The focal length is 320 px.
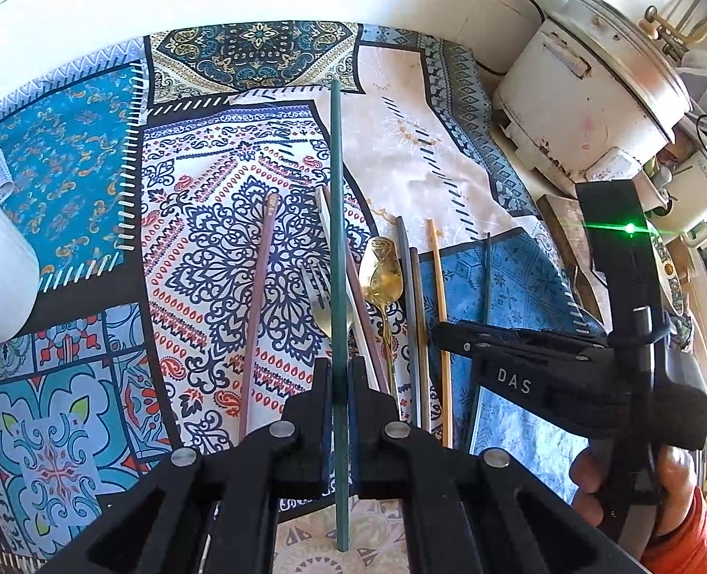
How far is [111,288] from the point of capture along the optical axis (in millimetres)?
167

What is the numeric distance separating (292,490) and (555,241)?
1.276 feet

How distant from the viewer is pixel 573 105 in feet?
0.892

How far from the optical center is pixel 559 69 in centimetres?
25.9

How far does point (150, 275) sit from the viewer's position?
179mm

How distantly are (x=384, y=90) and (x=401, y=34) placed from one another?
0.288 feet

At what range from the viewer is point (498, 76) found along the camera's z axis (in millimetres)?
400

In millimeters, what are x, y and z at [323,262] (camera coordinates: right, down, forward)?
(-21, -17, 223)

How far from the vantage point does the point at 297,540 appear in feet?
0.473

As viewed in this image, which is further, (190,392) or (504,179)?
(504,179)

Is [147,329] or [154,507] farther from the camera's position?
[147,329]

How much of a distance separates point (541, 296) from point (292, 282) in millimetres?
242

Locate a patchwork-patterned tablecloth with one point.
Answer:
(82,134)

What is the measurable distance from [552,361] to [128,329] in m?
0.232

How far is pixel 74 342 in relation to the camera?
0.145 metres

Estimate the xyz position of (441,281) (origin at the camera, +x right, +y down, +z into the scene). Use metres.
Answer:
(0.069, -0.005, 0.244)

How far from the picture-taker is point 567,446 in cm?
22.6

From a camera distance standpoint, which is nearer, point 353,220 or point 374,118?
point 353,220
